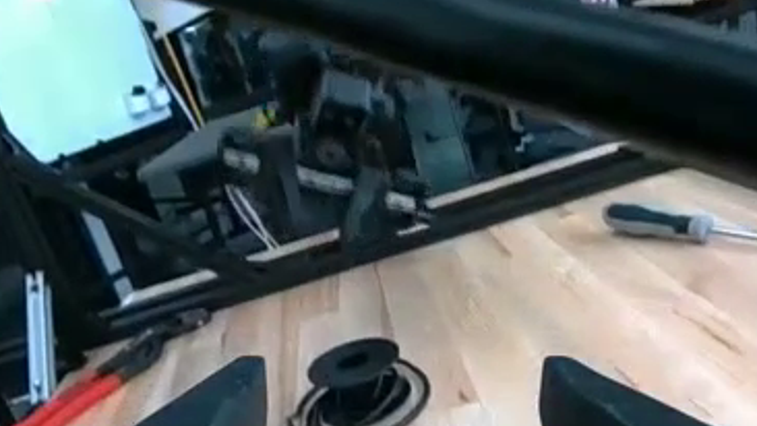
Input: What is the vertical displacement of the black two-flanged spool seen at [367, 400] from the gripper axis in the gripper's frame? (Unit: cm) Round it.
Output: down: 19
Input: how far ahead of the gripper tips is the black two-flanged spool seen at [367, 400] along its axis
(Unit: cm) Round it. Digits only.
Output: 30
